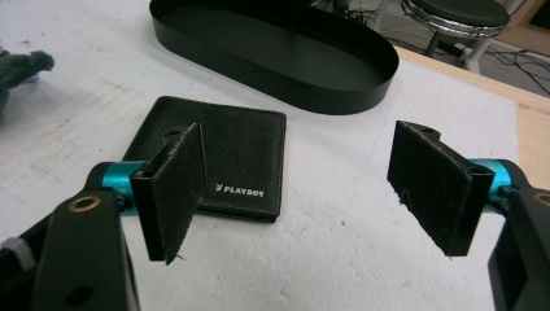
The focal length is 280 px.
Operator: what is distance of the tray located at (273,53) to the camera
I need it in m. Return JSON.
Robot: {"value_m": 0.332}
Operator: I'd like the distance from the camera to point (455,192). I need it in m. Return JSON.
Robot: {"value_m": 0.078}
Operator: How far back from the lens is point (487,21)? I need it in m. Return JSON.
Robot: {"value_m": 0.806}
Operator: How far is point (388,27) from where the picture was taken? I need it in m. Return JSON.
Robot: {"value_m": 1.917}
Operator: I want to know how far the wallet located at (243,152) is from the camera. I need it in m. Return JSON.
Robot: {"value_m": 0.210}
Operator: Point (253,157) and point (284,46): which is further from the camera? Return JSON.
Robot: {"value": "point (284,46)"}
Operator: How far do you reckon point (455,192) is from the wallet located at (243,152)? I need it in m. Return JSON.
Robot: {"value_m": 0.151}
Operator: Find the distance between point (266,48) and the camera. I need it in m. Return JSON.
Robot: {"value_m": 0.339}
